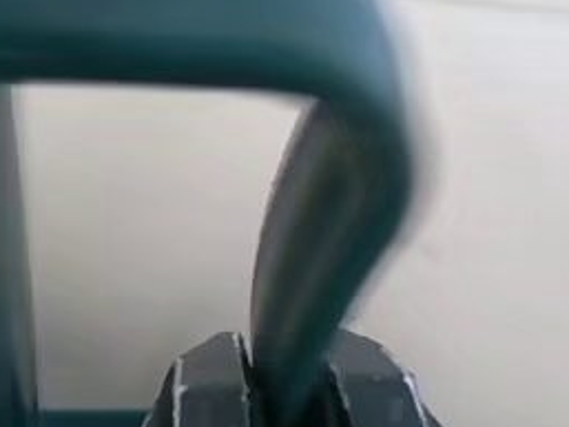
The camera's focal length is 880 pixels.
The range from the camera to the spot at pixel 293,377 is 8 cm.
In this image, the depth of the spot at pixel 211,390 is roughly 7 cm.
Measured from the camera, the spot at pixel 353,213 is 6 cm away.
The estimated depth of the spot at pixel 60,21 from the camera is 6 cm.
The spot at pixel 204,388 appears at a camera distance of 7 cm.
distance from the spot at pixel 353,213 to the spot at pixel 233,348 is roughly 2 cm
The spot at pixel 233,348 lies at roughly 8 cm from the camera.
